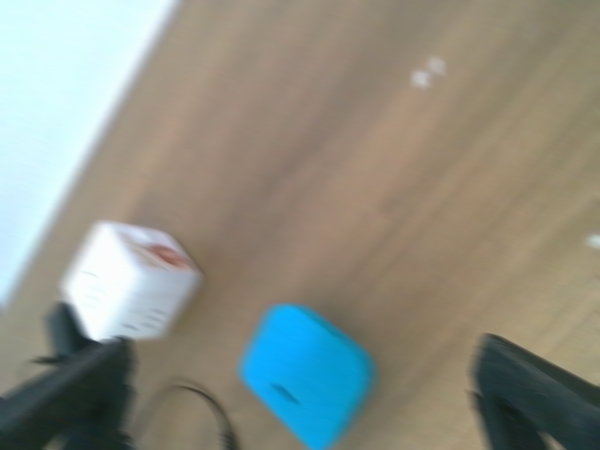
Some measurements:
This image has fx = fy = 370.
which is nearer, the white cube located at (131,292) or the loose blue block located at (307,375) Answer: loose blue block
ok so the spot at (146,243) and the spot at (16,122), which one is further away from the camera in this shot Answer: spot at (16,122)
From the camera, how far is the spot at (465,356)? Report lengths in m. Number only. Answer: 0.166
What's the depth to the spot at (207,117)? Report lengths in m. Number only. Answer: 0.284
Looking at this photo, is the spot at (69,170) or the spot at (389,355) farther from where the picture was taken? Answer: spot at (69,170)
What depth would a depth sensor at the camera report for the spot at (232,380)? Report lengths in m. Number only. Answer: 0.231
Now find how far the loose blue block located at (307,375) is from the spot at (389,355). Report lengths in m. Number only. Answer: 0.043
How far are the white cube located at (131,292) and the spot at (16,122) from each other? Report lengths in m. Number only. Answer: 0.234
